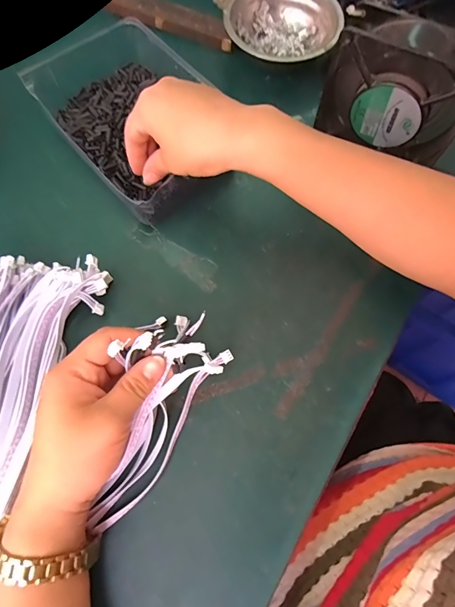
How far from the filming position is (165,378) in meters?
0.27

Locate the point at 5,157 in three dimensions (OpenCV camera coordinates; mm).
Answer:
(-227, -149, 377)

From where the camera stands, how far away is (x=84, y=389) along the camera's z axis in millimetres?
232

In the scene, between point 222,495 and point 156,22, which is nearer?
point 222,495

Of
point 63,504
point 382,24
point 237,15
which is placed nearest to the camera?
point 63,504

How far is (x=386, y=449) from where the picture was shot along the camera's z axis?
1.252 feet

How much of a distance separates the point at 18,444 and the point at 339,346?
0.25 metres

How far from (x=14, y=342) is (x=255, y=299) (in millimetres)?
196

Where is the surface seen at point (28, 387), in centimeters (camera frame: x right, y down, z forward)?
(-14.4, 6.1, 26.8)

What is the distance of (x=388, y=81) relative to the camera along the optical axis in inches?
11.85

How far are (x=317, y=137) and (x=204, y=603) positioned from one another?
0.34 metres

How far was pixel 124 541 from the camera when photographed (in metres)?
0.26

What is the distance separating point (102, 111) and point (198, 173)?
0.14 meters

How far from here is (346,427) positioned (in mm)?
291

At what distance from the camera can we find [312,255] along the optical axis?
0.34 meters

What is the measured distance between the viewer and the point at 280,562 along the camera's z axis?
263 millimetres

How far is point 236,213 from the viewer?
363 mm

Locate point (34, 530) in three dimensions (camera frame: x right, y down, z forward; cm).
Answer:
(-10.8, 12.7, 20.8)

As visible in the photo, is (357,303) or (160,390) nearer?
(160,390)

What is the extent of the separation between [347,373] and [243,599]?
17.8 cm

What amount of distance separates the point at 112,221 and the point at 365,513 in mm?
354

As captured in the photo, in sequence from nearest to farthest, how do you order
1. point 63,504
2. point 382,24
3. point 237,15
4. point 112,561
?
1. point 63,504
2. point 112,561
3. point 382,24
4. point 237,15
